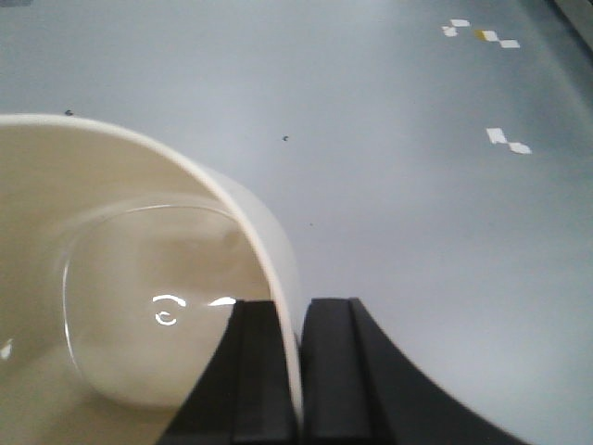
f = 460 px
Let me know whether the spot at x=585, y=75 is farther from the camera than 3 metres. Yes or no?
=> no
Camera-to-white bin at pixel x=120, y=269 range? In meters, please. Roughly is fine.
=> 0.2 metres
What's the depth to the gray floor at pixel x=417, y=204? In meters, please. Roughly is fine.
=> 1.3 metres
